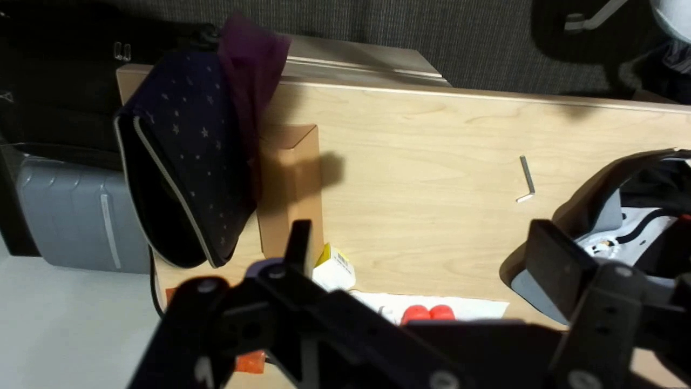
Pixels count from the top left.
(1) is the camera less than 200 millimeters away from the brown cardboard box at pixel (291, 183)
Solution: no
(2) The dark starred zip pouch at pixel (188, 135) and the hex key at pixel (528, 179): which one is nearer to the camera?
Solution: the dark starred zip pouch
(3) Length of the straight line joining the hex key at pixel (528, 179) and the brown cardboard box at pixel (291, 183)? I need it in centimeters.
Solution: ~27.4 centimeters
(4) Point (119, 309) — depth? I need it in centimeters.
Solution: ~113.1 centimeters
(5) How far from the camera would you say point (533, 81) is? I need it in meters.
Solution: ~1.176 meters
